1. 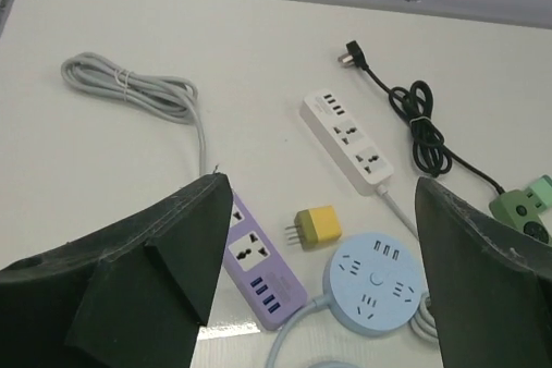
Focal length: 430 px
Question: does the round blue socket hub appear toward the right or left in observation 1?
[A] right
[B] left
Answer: A

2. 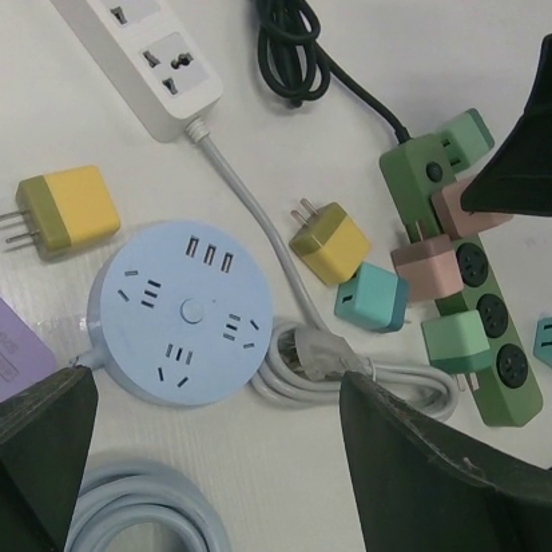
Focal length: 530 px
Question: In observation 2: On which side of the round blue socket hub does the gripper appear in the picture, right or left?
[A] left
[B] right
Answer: B

